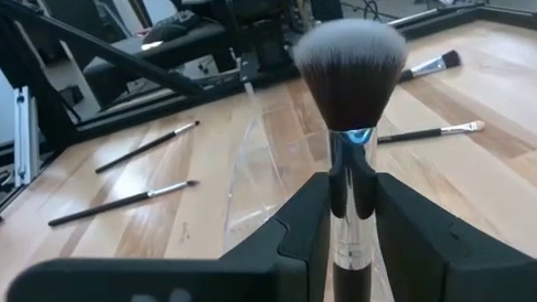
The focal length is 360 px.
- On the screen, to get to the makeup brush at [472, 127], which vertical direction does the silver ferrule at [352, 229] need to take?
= up
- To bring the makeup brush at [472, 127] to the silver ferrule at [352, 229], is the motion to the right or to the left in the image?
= left
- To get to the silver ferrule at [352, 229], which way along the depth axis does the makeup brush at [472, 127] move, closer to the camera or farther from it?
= closer
